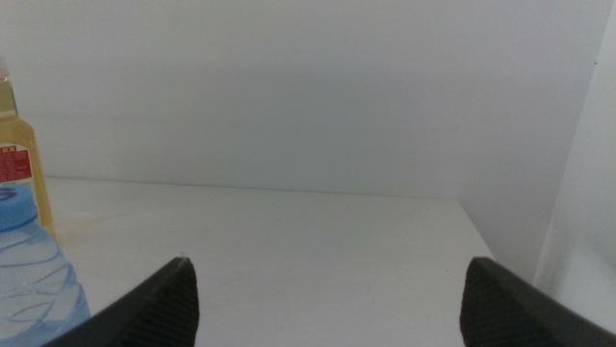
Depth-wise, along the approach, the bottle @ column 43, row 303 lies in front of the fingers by 9.4 cm.
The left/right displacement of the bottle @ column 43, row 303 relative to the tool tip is 14.8 cm left.
